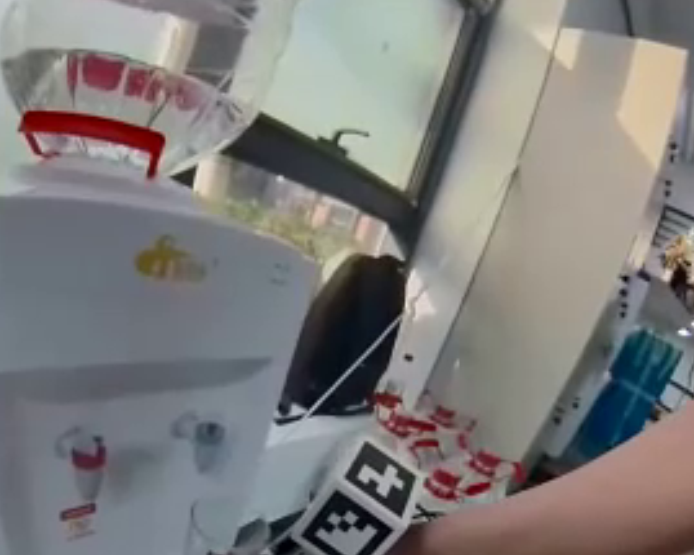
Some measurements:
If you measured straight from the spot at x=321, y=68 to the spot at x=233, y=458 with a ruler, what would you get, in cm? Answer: 104.0 cm.
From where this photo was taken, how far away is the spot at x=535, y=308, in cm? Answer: 122.6 cm.
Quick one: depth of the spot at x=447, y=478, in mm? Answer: 739 mm.
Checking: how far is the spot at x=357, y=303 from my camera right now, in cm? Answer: 112.3 cm.
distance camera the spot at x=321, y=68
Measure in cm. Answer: 108.1 cm.
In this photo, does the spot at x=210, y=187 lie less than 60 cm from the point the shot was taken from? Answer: No.
